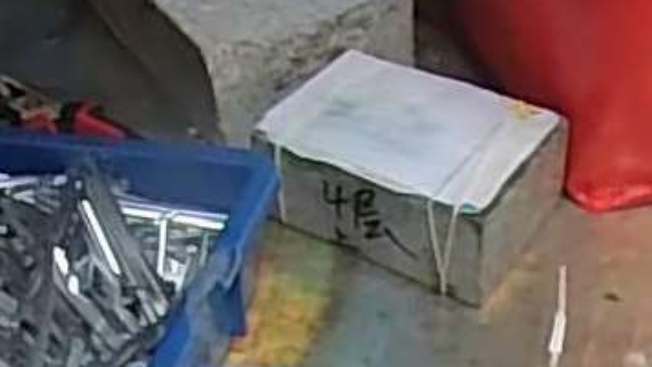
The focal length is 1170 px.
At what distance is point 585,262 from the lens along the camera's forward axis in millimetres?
620

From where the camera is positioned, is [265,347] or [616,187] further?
[616,187]

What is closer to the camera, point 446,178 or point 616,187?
point 446,178

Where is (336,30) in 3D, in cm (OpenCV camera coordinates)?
(0.6, -9.0, 68.5)

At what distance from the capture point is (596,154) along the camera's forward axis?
0.634 m

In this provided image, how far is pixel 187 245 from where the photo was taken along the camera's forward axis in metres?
0.576

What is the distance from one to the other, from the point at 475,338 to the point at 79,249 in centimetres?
19.8

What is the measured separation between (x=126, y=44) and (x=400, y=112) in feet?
0.801

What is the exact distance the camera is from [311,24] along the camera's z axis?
0.677 metres

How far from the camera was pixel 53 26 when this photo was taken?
83.1 centimetres

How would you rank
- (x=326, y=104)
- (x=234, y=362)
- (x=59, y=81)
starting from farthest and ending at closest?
(x=59, y=81) → (x=326, y=104) → (x=234, y=362)

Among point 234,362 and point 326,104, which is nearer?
point 234,362

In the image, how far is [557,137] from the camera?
61.6 centimetres

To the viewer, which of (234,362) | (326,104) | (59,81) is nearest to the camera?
(234,362)

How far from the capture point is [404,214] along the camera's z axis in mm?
590

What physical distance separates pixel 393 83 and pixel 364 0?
0.073m

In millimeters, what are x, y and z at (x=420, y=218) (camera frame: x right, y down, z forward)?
(47, 17, 585)

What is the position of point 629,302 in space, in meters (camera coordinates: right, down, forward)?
(0.153, 0.060, 0.594)

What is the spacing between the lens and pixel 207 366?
55.3 cm

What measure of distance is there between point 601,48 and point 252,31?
196mm

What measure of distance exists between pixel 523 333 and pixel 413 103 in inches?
5.34

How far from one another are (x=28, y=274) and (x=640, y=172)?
32.9 cm

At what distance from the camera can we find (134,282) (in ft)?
1.776
